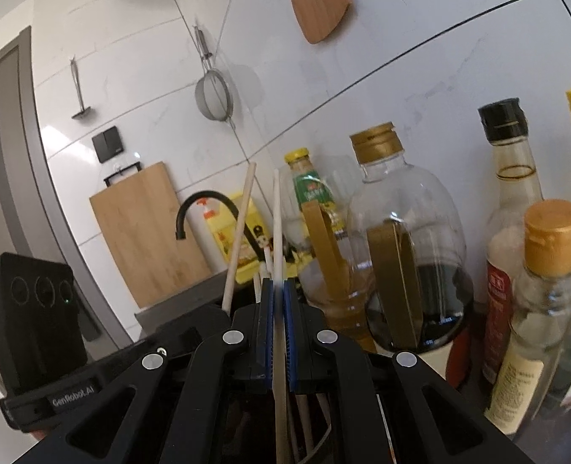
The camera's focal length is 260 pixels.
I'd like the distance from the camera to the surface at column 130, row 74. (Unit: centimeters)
Approx. 59.7 centimeters
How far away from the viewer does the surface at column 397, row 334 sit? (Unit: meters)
Approx. 0.172 meters
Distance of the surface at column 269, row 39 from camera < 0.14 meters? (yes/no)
No
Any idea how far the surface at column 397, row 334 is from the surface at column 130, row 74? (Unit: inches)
Approx. 35.9 inches
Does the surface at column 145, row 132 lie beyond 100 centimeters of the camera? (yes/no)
No
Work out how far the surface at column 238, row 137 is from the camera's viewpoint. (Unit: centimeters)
Approx. 73.0 centimeters
